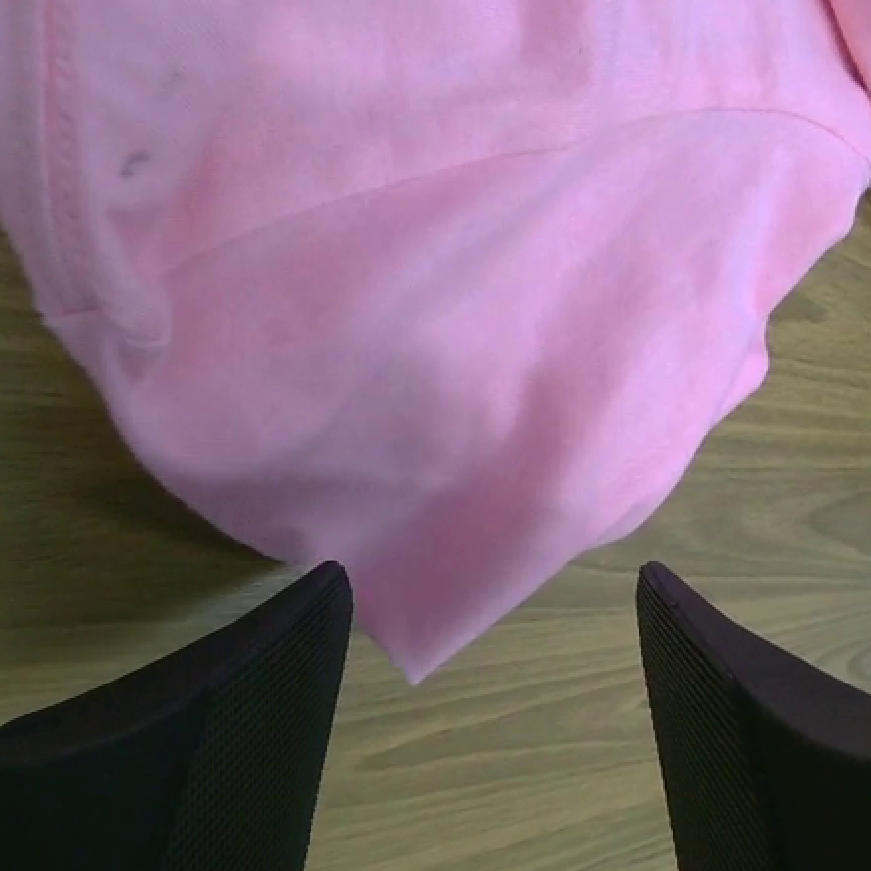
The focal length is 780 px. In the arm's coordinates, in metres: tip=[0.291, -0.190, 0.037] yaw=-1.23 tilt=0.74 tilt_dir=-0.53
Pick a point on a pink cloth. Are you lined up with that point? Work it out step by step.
Pink cloth: pixel (417, 282)
Spot straight below the gripper: (449, 538)
Offset right in the image ≈ -0.002 m
Offset up in the image ≈ 0.052 m
Image right, in the arm's axes = (cos(yaw), sin(yaw)) = (cos(-1.23), sin(-1.23)) = (0.334, -0.942)
Image up, in the arm's axes = (-sin(yaw), cos(yaw)) = (0.942, 0.334)
Move = offset right · image right + offset up · image up = -0.002 · (0.334, -0.942) + 0.052 · (0.942, 0.334) = (0.048, 0.019) m
New position = tip + move = (0.291, -0.190) + (0.048, 0.019) = (0.339, -0.171) m
Length of the move = √(0.048² + 0.019²) = 0.052 m
Lined up (within 0.02 m)? 0.052 ≥ 0.02, so no
